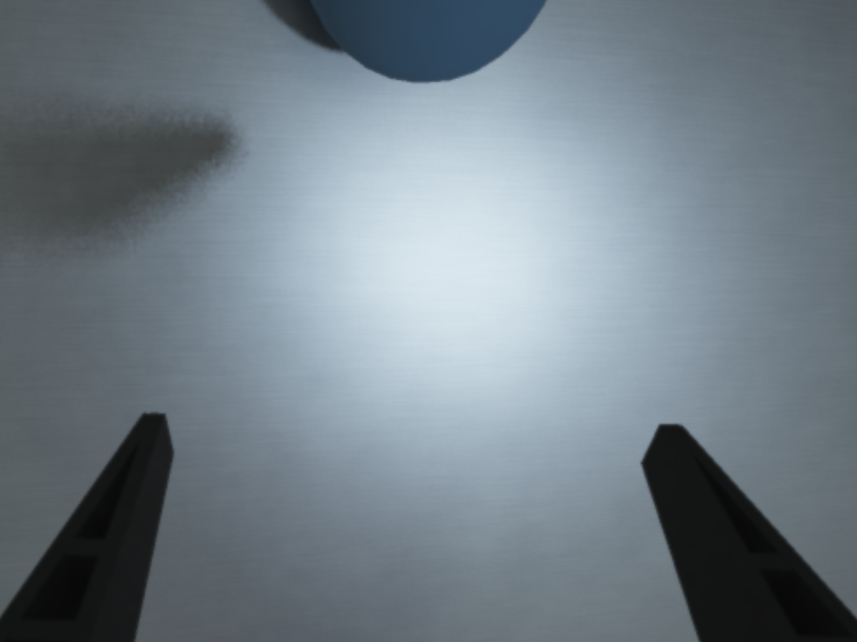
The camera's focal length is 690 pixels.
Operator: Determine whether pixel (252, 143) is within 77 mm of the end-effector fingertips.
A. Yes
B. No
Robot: B
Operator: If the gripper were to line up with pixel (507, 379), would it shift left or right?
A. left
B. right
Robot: B
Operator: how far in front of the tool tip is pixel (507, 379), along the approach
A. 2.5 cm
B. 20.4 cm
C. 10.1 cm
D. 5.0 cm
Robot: C
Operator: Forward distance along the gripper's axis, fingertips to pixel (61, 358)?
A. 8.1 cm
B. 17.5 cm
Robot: A
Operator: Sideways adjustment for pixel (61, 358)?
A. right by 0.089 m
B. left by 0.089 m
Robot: B
